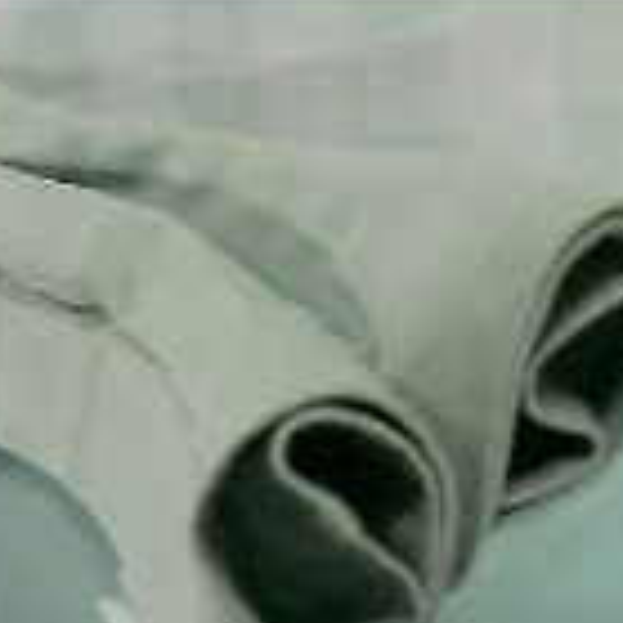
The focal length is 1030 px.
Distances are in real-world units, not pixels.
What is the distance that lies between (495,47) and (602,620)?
20.3 cm

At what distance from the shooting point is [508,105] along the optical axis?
0.370m

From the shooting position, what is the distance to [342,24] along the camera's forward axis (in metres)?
0.402

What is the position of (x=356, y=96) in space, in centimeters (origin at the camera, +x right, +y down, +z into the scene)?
(1.7, -8.0, 39.8)

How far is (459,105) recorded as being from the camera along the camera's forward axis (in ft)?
1.242

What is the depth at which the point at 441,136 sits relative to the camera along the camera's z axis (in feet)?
1.251

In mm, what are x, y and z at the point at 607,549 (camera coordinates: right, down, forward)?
(102, 82, 348)

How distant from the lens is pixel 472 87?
1.235 feet

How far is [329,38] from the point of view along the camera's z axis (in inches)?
15.95

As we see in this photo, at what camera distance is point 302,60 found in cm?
41.0

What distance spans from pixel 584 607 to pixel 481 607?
0.122ft

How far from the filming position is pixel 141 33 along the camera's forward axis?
17.57 inches

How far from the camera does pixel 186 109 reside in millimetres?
432

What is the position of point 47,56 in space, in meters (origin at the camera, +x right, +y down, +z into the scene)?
(-0.117, -0.112, 0.468)
